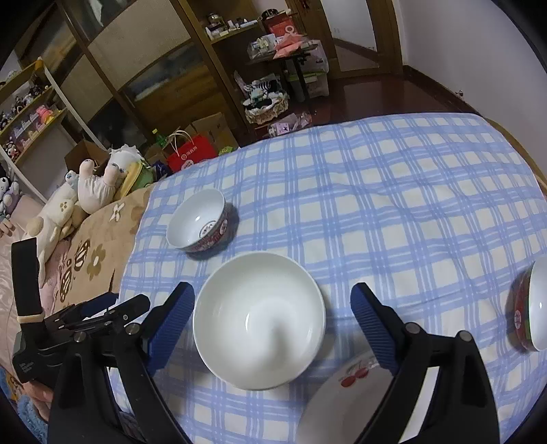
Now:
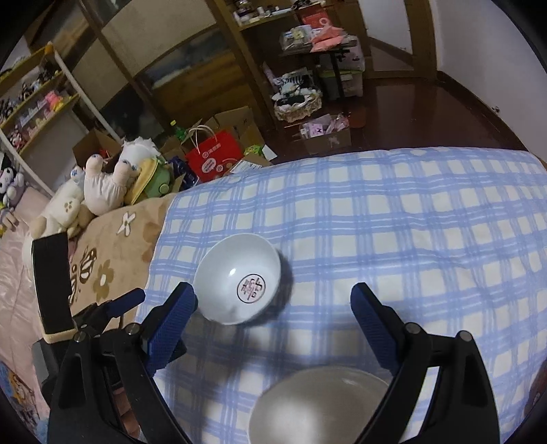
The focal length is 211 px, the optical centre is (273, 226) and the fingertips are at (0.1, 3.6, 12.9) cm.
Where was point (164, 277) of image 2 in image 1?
[146, 240]
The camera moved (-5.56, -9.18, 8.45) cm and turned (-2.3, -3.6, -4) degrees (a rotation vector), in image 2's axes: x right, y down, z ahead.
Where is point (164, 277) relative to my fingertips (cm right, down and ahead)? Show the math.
Same point in image 1: (146, 240)
Lens distortion: too large to triangulate
Depth by eye: about 31.2 cm
Right of the camera: about -18.1 cm
Down from the camera: about 8.6 cm
From the fingertips = (right, down, depth) - fingertips = (-18.1, 8.6, 31.2) - (0.1, 3.6, 12.9) = (-18.2, 5.0, 18.3) cm
Between the fingers? no
